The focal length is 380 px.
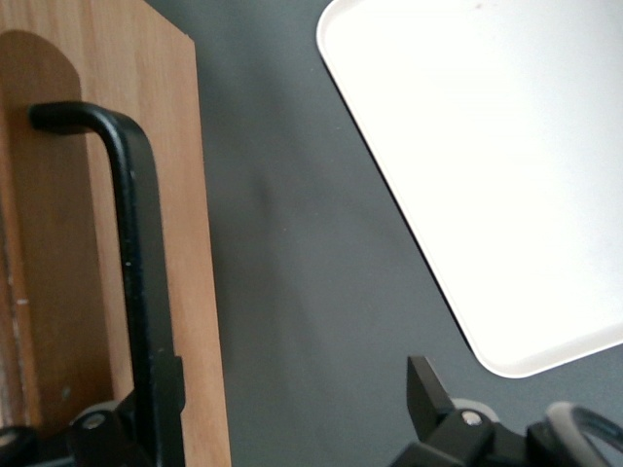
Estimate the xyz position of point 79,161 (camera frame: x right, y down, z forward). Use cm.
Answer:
(-8.6, -2.7, 13.6)

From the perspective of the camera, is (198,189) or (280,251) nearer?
(198,189)

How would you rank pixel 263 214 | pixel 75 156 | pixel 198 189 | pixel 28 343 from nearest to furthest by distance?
pixel 28 343 < pixel 75 156 < pixel 198 189 < pixel 263 214

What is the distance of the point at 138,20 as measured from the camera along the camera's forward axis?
7.01 inches

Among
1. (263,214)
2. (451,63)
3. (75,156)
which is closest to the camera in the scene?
(75,156)

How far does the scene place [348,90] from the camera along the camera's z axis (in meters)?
0.356

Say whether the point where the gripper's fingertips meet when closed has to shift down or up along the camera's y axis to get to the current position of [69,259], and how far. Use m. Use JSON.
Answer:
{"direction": "up", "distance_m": 0.045}

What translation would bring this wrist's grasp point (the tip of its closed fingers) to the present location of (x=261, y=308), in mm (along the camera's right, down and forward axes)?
(-49, 27, 246)

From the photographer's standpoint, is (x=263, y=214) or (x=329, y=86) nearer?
(x=329, y=86)

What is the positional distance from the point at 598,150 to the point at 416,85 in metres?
0.165

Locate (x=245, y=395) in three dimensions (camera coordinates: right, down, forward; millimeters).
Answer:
(-78, 180, 417)

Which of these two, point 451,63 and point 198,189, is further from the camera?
point 451,63

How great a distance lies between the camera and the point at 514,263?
1.117 feet

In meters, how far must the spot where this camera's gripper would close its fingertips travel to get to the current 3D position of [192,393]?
0.063

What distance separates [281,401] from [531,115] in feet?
1.229

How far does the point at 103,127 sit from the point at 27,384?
0.255ft

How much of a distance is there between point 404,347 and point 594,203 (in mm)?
213

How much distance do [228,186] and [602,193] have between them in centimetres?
34.7

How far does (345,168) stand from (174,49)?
195 millimetres

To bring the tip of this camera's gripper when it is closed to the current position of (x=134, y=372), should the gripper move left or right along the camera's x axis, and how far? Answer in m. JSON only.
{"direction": "left", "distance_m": 0.042}

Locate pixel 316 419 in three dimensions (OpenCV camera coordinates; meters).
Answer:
(0.001, 0.200, 0.401)

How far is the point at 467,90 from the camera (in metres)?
0.334

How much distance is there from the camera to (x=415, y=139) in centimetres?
34.8

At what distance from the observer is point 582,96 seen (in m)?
0.316

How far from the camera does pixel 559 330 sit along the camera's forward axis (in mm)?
338

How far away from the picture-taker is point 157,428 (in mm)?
107

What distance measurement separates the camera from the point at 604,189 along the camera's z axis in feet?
1.047
